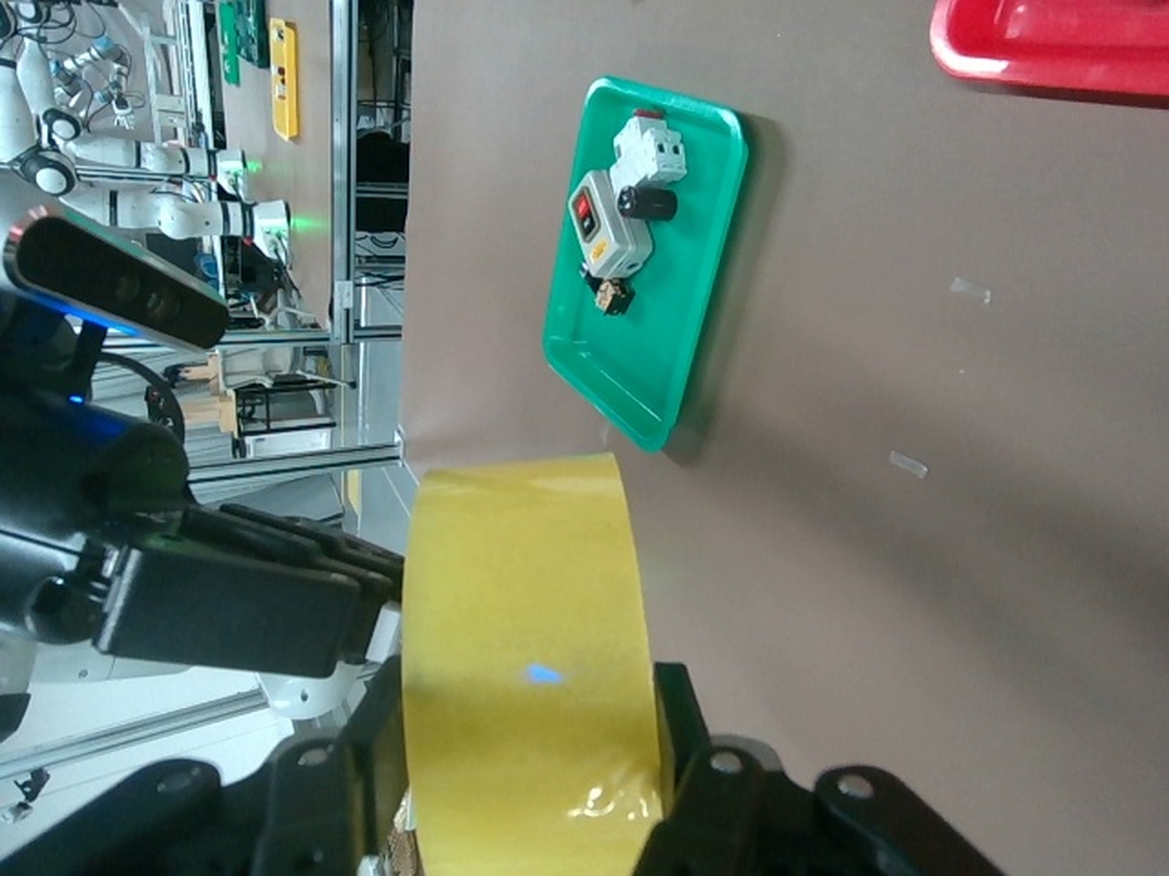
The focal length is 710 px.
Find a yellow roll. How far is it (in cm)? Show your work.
Location: (534, 761)
Edge pixels: (405, 680), (649, 662)
Size in the image = sqrt((649 - 405)^2 + (680 - 662)^2) = 245 px
Physical size: about 4.7 cm
Distance = focal length * physical size / size in the image = 710 * 4.7 / 245 = 13.6 cm
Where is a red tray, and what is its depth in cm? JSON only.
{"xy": [1045, 44], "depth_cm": 39.6}
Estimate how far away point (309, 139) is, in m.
2.043
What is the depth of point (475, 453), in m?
1.221
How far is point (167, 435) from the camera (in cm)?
22.8
